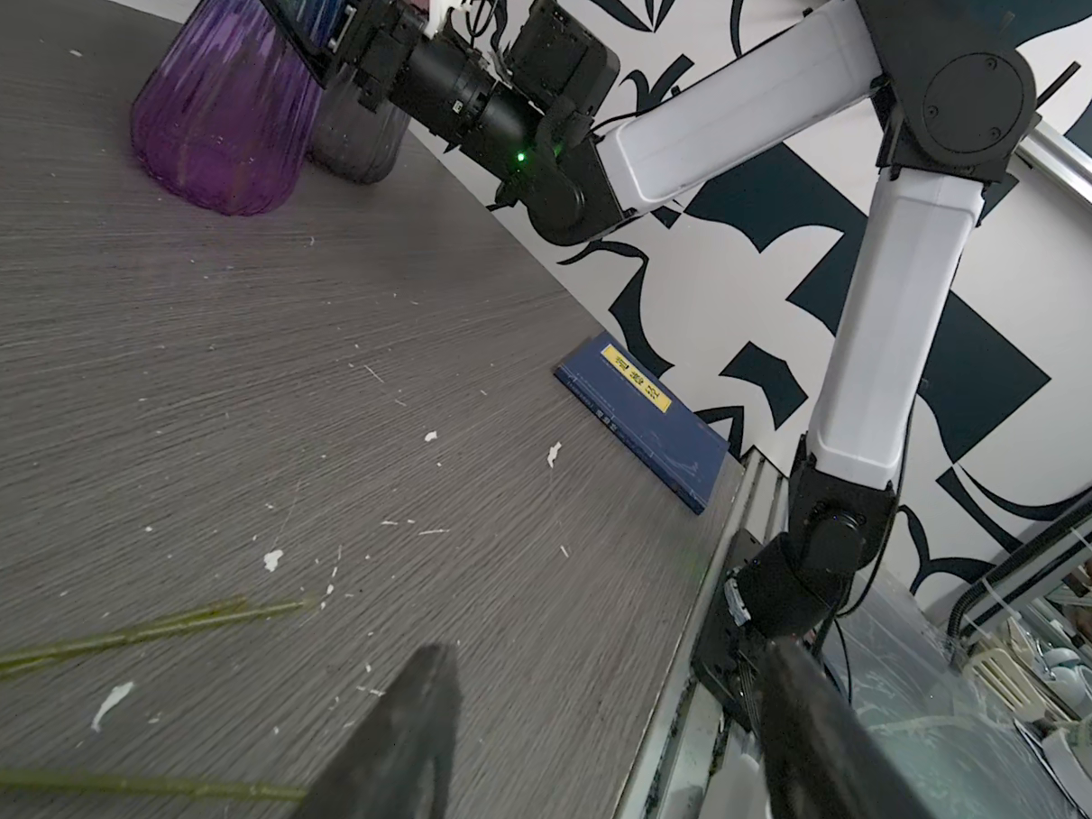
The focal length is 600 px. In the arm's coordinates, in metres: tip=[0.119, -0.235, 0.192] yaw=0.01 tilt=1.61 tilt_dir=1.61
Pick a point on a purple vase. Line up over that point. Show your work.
Purple vase: pixel (223, 113)
Going straight down, the gripper lands: below the picture
Gap right in the picture ≈ -0.225 m
Gap up in the picture ≈ 0.355 m
Picture right, in the arm's axes = (cos(yaw), sin(yaw)) = (cos(0.01), sin(0.01)) = (1.000, 0.010)
Picture up, in the arm's axes = (-sin(yaw), cos(yaw)) = (-0.010, 1.000)
Move = gap right · picture right + gap up · picture up = -0.225 · (1.000, 0.010) + 0.355 · (-0.010, 1.000) = (-0.229, 0.353) m
Goal = tip + move = (0.119, -0.235) + (-0.229, 0.353) = (-0.110, 0.118) m
Length of the move = √((-0.229)² + 0.353²) = 0.421 m
Already lined up (within 0.02 m)? 0.421 ≥ 0.02, so no
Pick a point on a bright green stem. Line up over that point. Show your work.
Bright green stem: pixel (36, 781)
Going straight down, the gripper lands: below the picture
Gap right in the picture ≈ -0.074 m
Gap up in the picture ≈ 0.050 m
Picture right, in the arm's axes = (cos(yaw), sin(yaw)) = (cos(0.01), sin(0.01)) = (1.000, 0.010)
Picture up, in the arm's axes = (-sin(yaw), cos(yaw)) = (-0.010, 1.000)
Move = gap right · picture right + gap up · picture up = -0.074 · (1.000, 0.010) + 0.050 · (-0.010, 1.000) = (-0.074, 0.049) m
Goal = tip + move = (0.119, -0.235) + (-0.074, 0.049) = (0.045, -0.186) m
Length of the move = √((-0.074)² + 0.049²) = 0.089 m
Already lined up (within 0.02 m)? 0.089 ≥ 0.02, so no
